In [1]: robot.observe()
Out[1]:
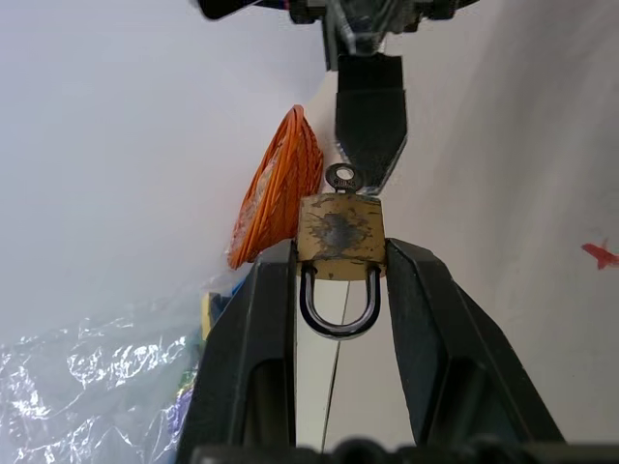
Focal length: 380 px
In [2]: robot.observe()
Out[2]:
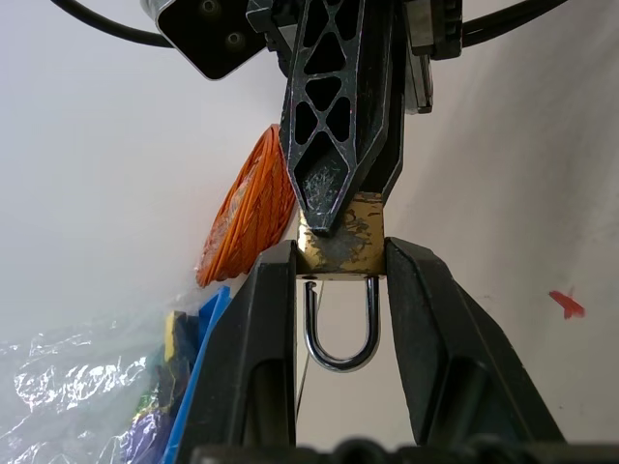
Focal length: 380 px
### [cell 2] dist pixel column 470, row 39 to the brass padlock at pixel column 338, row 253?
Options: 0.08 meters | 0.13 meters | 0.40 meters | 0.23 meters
0.13 meters

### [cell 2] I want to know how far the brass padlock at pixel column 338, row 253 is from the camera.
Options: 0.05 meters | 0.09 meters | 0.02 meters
0.09 meters

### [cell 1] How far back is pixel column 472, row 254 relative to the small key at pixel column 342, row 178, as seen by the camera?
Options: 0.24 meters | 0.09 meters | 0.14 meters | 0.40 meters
0.09 meters

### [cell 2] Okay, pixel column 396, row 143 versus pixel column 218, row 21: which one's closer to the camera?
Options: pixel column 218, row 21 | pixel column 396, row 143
pixel column 396, row 143

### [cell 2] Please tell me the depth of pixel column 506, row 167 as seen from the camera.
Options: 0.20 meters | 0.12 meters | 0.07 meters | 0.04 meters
0.20 meters

